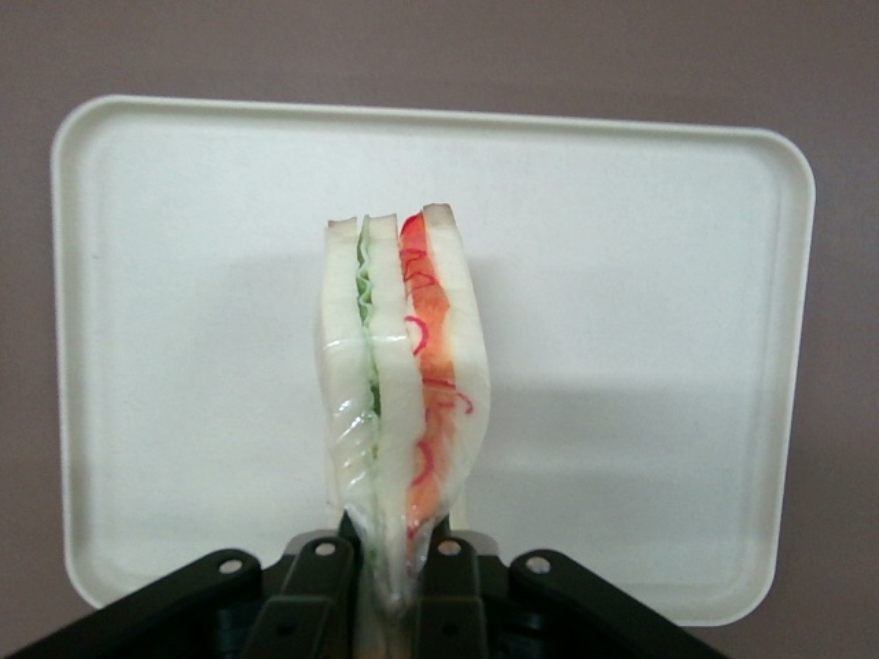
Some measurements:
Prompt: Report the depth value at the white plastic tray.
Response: Close to 28.5 cm.

